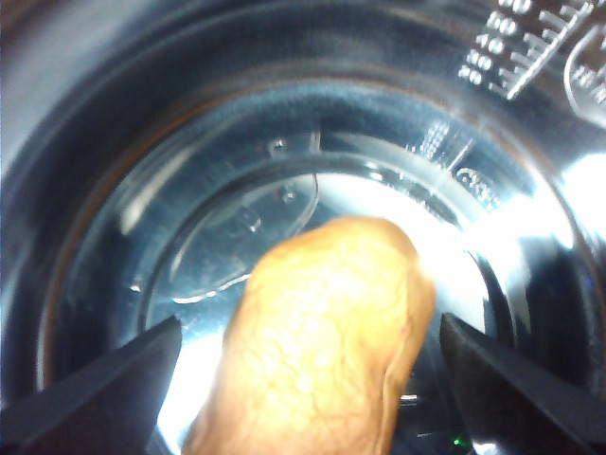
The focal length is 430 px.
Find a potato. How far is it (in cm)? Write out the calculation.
Position in the image: (325, 336)
Edge pixels: (232, 320), (408, 376)
Size in pixels = √((408 - 232)² + (376 - 320)²) = 185 px
True size ≈ 4.3 cm
Depth = focal length · true size / size in pixels = 430 · 4.3 / 185 = 10.0 cm
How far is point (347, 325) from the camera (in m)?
0.095
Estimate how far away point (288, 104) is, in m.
0.152
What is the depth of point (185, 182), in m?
0.164
